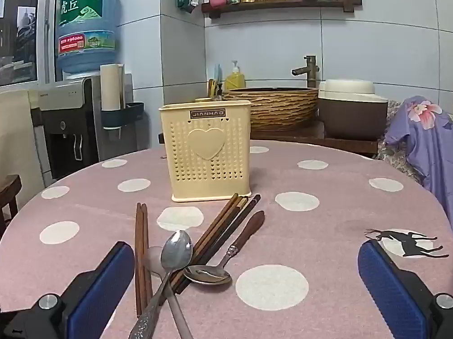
Do you know how wide the cream perforated utensil holder is, in cm? Tell me briefly.
The cream perforated utensil holder measures 12.9 cm across.

Could you work out the distance between the stool seen at (x=7, y=191) and the cream perforated utensil holder seen at (x=205, y=136), in cm? Reply in plain English.
Straight-line distance, the stool seen at (x=7, y=191) to the cream perforated utensil holder seen at (x=205, y=136): 50.6 cm.

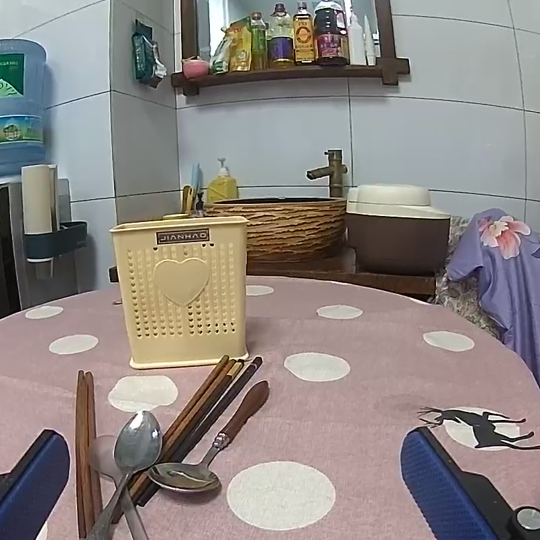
Could you work out the distance between the metal spoon seen at (x=137, y=449) and the cream perforated utensil holder seen at (x=182, y=282), in cm? Reply in plain English.
Straight-line distance, the metal spoon seen at (x=137, y=449) to the cream perforated utensil holder seen at (x=182, y=282): 19.3 cm.

